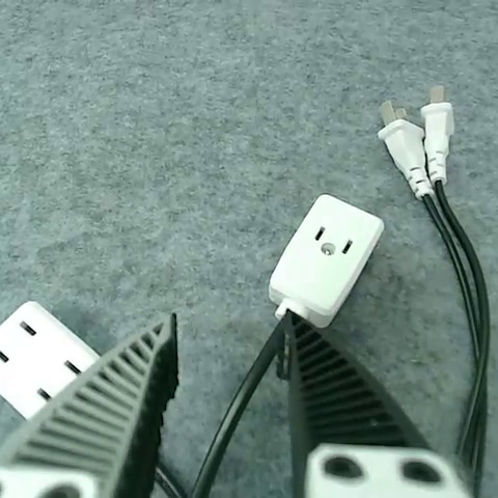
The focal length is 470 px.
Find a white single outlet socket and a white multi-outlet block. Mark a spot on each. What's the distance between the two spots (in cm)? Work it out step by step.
White single outlet socket: pixel (328, 257), depth ~ 15.6 cm
White multi-outlet block: pixel (30, 358), depth ~ 13.7 cm
Difference in the image plane ~ 9.5 cm
Depth difference = 15.6 - 13.7 = 1.9 cm
Distance = sqrt(difference in the image plane**2 + depth difference**2) = sqrt(9.5**2 + 1.9**2) = 9.7 cm
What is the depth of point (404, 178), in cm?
18.7
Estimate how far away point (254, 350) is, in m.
0.159
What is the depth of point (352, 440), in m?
0.083
